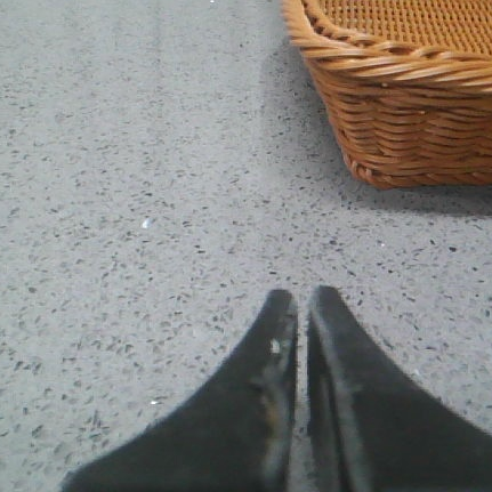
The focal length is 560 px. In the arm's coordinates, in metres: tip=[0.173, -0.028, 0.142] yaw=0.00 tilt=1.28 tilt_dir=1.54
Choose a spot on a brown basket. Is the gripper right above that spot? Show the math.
Brown basket: at (467, 63)
Going straight down, the gripper lands at: (279, 452)
Error right in the picture ≈ 0.049 m
Error up in the picture ≈ 0.095 m
Picture right, in the arm's axes = (cos(yaw), sin(yaw)) = (cos(0.00), sin(0.00)) = (1.000, 0.000)
Picture up, in the arm's axes = (-sin(yaw), cos(yaw)) = (0.000, 1.000)
Move = error right × picture right + error up × picture up = 0.049 × (1.000, 0.000) + 0.095 × (0.000, 1.000) = (0.049, 0.095) m
Target = tip + move = (0.173, -0.028) + (0.049, 0.095) = (0.222, 0.067) m
Length of the move = √(0.049² + 0.095²) = 0.107 m
Lined up (within 0.02 m)? 0.107 ≥ 0.02, so no
